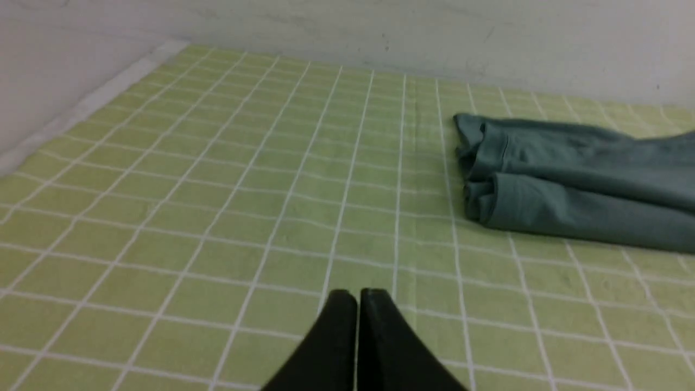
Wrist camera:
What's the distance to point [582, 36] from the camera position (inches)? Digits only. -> 28.1
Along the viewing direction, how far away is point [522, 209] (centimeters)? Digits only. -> 41.0
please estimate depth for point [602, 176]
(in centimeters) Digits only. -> 43.7
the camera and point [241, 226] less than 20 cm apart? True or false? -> False
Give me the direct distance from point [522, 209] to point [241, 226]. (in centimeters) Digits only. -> 23.1
